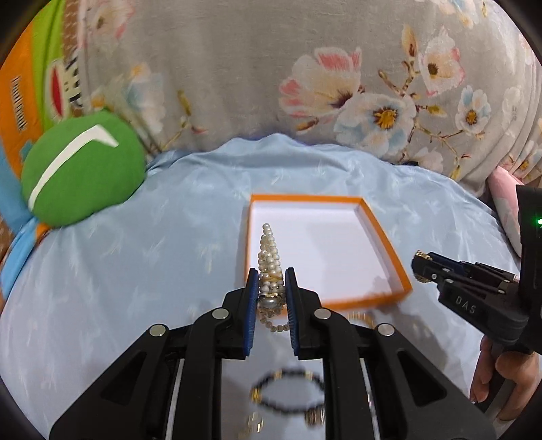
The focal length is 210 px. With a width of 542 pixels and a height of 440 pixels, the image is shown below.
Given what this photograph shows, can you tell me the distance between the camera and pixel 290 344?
7.52 inches

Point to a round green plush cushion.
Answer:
(81, 169)

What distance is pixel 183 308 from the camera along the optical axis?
214 mm

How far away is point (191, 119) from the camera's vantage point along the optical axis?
43.1 centimetres

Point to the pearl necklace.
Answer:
[269, 257]

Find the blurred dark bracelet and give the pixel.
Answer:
(288, 396)

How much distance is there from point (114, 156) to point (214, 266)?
1.191 ft

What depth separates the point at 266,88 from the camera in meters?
0.38

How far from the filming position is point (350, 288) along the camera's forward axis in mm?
251

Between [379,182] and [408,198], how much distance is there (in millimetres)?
78

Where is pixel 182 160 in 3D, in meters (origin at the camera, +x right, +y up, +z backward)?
(-0.222, 0.151, -0.478)

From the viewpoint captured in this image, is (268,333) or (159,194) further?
(159,194)

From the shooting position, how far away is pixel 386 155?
19.61 inches

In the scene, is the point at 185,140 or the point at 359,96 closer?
the point at 359,96

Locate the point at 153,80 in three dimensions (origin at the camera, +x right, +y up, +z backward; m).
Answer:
(-0.267, 0.319, -0.340)

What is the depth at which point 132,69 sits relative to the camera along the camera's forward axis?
306mm

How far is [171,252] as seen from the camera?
27.6 centimetres

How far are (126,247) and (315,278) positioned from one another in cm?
29.1

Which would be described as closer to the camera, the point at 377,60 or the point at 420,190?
the point at 377,60

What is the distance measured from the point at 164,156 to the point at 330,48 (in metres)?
0.48
